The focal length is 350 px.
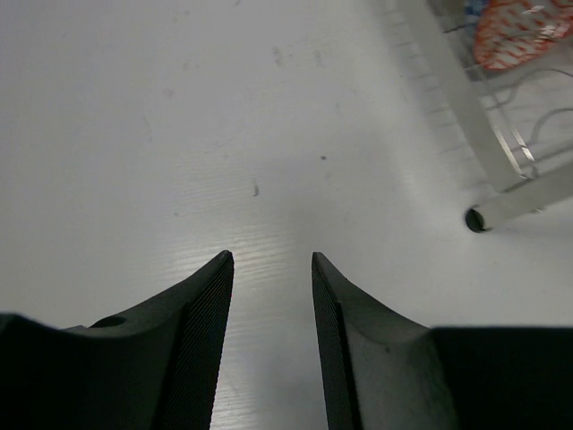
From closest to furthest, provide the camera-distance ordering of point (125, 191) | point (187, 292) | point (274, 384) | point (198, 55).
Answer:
point (187, 292) → point (274, 384) → point (125, 191) → point (198, 55)

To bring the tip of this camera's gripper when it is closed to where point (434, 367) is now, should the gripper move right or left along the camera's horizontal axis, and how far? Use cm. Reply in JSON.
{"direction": "right", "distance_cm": 2.2}

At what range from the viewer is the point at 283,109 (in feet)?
1.04

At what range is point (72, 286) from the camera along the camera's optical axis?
0.28 m

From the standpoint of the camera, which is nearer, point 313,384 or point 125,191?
point 313,384

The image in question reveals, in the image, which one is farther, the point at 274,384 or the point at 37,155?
the point at 37,155

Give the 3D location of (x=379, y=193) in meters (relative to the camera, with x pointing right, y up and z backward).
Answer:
(0.081, 0.020, -0.301)

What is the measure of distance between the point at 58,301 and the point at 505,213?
351 mm

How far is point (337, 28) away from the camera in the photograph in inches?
13.44

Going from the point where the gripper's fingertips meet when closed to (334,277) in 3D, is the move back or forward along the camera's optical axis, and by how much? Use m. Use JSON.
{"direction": "back", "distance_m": 0.035}

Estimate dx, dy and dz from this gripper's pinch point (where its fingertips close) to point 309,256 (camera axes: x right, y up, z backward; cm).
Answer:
(2.6, -1.4, -13.8)

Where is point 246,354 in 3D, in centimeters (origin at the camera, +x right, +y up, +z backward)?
(-2.9, -10.5, -26.8)

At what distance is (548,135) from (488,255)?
0.435 ft

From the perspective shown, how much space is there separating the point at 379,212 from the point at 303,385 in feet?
0.49

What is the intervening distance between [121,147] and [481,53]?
0.31 metres

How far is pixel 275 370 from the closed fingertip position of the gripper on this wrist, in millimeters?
153

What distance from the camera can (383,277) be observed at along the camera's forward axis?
0.935ft

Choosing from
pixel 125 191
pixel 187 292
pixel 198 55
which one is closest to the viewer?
pixel 187 292

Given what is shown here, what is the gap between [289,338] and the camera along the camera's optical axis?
0.891 ft

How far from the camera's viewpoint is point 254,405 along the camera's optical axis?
259 millimetres

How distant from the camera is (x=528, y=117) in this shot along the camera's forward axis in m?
0.32

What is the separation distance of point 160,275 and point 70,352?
0.820ft

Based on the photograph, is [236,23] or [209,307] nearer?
[209,307]

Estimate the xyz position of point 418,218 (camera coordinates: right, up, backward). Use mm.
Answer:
(114, -1, -298)

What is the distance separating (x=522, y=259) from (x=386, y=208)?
0.401ft

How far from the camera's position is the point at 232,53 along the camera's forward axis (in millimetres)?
331

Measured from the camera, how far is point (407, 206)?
30.0 cm
